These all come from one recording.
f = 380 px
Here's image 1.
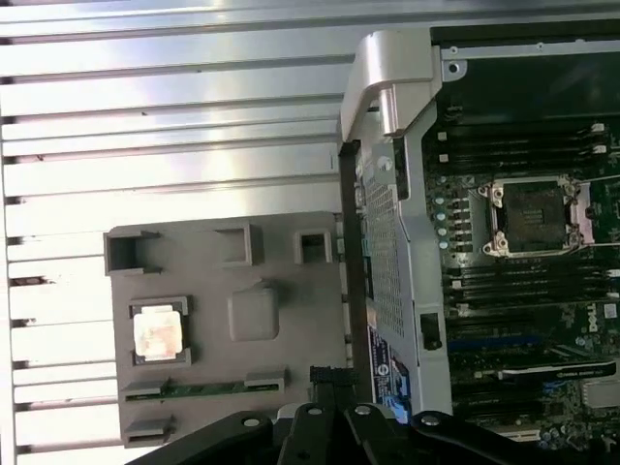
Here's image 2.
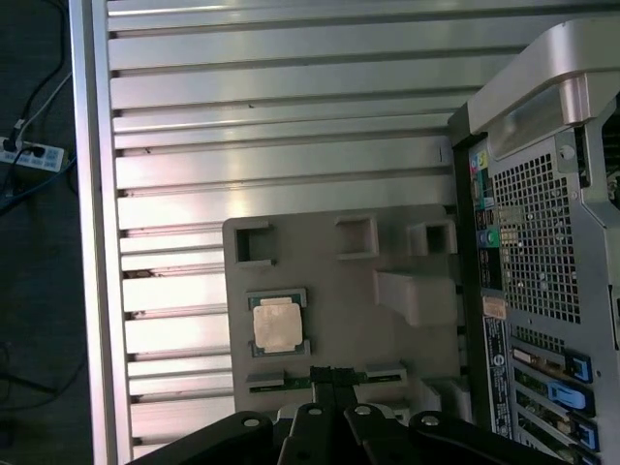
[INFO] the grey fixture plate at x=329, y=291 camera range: 36 centimeters
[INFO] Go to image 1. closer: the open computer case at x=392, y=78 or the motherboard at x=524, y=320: the open computer case
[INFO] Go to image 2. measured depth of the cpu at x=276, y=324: 35 centimeters
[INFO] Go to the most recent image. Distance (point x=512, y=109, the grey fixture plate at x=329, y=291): 21 centimeters
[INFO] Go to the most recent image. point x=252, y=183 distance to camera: 37 centimeters
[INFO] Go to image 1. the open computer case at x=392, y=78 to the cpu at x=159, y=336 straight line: 29 centimeters
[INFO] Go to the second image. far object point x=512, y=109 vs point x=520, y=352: point x=520, y=352
